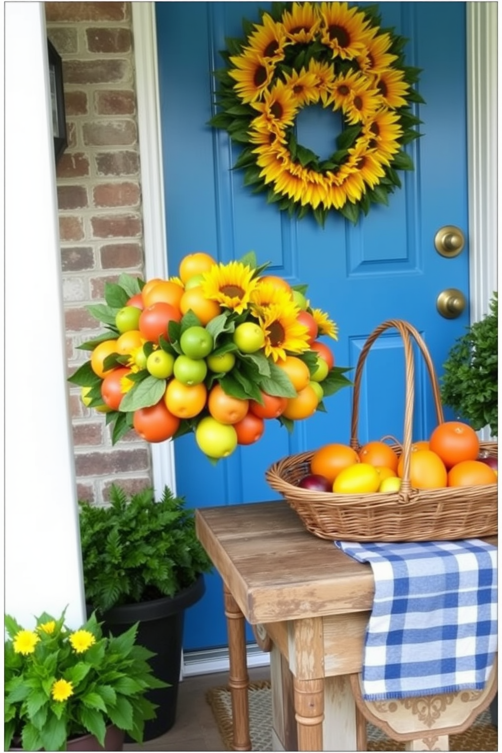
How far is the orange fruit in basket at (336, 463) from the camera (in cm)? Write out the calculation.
Edges: (315, 475), (349, 446)
Actual size ≈ 7.7 cm
Apparent size = √((349 − 315)² + (475 − 446)²) = 45 px
Focal length ≈ 810 px
Distance = focal length × actual size ÷ apparent size = 810 × 7.7 ÷ 45 = 138.6 cm
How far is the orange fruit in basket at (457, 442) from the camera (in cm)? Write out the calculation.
Edges: (429, 445), (479, 445)
Actual size ≈ 8.5 cm
Apparent size = 479 − 429 = 50 px
Distance = focal length × actual size ÷ apparent size = 810 × 8.5 ÷ 50 = 137.7 cm
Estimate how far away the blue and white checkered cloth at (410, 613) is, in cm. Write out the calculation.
Edges: (338, 548), (497, 548)
Actual size ≈ 23.8 cm
Apparent size = 497 − 338 = 159 px
Distance = focal length × actual size ÷ apparent size = 810 × 23.8 ÷ 159 = 121.2 cm
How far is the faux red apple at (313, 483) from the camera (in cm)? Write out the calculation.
Edges: (299, 482), (331, 487)
Actual size ≈ 5.5 cm
Apparent size = √((331 − 299)² + (487 − 482)²) = 32 px
Distance = focal length × actual size ÷ apparent size = 810 × 5.5 ÷ 32 = 139.2 cm
